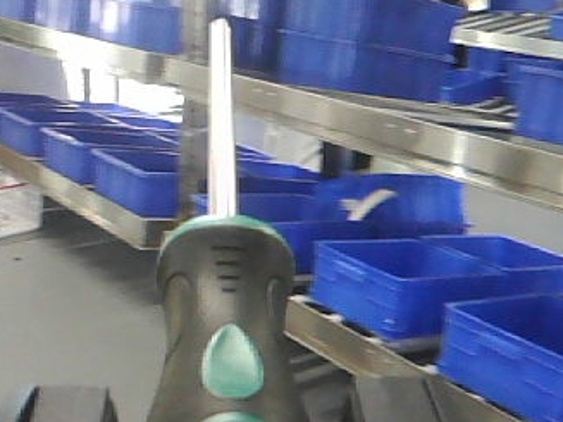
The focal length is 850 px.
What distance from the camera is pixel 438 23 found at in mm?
2619

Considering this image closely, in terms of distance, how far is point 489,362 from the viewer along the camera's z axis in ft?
5.899

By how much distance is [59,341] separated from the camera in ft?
8.693

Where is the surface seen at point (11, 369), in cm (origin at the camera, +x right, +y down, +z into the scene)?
(-79.4, 46.7, 245.7)

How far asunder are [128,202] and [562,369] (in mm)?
1576

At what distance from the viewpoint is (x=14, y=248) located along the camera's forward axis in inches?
133.43

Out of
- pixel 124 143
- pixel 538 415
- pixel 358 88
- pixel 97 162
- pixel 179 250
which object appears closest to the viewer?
pixel 179 250

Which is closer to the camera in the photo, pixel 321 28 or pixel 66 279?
pixel 321 28

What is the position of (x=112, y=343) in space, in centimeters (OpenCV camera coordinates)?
(-53.4, 42.2, 266.4)

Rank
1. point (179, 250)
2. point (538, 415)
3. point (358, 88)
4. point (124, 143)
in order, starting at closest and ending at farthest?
point (179, 250)
point (538, 415)
point (358, 88)
point (124, 143)

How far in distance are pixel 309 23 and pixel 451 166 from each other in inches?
39.58

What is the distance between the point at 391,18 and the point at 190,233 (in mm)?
2422

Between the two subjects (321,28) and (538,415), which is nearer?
(538,415)

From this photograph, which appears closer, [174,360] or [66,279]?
[174,360]

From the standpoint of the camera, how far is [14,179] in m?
3.576

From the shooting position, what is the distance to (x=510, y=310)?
2.056 metres

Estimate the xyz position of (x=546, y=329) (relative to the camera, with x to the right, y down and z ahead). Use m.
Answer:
(0.647, 0.292, 2.125)

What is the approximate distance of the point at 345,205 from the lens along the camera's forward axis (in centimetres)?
269.2

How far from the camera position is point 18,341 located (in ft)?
8.626

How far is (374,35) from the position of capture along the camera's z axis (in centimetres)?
246.9

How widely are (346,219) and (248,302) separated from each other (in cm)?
252.6

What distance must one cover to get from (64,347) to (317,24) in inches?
49.35
